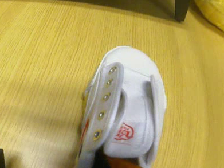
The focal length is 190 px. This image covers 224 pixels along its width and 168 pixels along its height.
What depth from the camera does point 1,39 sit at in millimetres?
223

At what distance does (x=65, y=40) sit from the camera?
0.243 metres

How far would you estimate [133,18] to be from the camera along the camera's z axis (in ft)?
0.964

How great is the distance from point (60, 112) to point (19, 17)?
18.6 centimetres

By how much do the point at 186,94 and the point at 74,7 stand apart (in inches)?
8.96

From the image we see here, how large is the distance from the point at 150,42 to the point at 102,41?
0.075m

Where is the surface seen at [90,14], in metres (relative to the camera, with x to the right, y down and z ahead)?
(-0.029, -0.125, 0.278)

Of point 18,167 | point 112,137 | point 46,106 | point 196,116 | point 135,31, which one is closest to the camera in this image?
point 112,137

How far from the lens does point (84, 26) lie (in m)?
0.263

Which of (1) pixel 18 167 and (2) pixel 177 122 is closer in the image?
(1) pixel 18 167

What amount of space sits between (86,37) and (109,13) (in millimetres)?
73

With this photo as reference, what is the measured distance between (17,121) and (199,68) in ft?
0.883

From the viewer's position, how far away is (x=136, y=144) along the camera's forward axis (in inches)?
5.22

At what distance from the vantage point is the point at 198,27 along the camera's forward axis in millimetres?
330

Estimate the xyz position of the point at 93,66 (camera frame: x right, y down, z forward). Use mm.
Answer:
(-23, -25, 234)

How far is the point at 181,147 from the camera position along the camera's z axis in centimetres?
21.0

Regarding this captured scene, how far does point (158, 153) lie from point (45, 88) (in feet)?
0.521

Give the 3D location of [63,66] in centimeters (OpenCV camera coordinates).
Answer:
(-5.9, -2.5, 22.5)

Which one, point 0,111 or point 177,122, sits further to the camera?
point 177,122

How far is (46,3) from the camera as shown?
0.895 feet

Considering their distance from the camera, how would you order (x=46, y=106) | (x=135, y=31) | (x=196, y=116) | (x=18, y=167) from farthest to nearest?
(x=135, y=31), (x=196, y=116), (x=46, y=106), (x=18, y=167)

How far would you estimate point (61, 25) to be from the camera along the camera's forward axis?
0.255 metres

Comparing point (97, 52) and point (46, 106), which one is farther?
point (97, 52)
